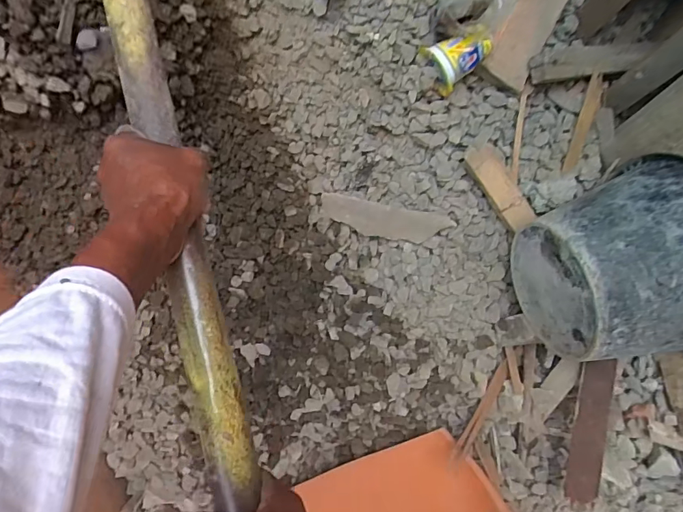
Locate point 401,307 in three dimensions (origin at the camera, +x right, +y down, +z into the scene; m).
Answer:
(0.100, 0.086, 0.811)

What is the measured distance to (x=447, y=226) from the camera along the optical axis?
2.529ft

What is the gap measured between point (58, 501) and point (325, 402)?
2.142 feet

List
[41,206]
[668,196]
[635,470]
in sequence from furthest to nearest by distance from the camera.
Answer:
[635,470] > [41,206] > [668,196]

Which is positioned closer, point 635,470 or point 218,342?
point 218,342

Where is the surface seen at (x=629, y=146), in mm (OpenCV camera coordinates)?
(424, -161, 710)

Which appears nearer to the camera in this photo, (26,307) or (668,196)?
(26,307)

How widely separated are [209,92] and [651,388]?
0.873 m

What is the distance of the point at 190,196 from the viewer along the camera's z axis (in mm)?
365

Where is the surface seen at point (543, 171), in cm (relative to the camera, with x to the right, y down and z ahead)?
(31.9, -13.3, 76.1)

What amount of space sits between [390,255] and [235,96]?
0.349 meters

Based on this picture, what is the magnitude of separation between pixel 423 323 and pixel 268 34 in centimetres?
49.4

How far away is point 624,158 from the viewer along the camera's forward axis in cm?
71.4

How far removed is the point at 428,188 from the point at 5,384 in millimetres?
635

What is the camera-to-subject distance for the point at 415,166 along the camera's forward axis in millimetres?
762

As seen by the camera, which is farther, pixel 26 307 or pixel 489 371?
pixel 489 371

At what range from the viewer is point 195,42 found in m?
0.640

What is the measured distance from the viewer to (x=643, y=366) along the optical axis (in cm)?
83.5

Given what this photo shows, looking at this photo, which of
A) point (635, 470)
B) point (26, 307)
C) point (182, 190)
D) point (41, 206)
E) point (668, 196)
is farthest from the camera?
point (635, 470)

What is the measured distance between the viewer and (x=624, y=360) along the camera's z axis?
33.81 inches

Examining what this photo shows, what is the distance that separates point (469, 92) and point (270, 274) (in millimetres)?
454

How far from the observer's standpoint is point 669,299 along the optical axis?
1.794 feet

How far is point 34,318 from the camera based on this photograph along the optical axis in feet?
0.796
